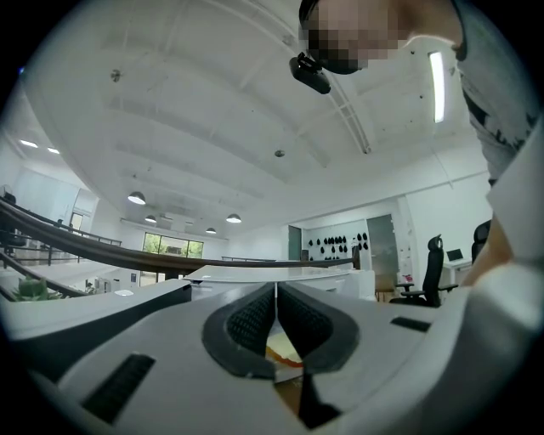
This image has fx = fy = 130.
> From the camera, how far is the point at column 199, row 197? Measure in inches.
around 193.6in
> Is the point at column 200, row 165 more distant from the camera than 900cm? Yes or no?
no
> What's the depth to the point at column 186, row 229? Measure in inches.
around 227.6in
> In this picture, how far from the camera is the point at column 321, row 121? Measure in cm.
around 227.3cm
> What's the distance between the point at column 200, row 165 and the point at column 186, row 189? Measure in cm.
around 157.6cm
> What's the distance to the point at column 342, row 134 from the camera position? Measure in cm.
around 252.3cm
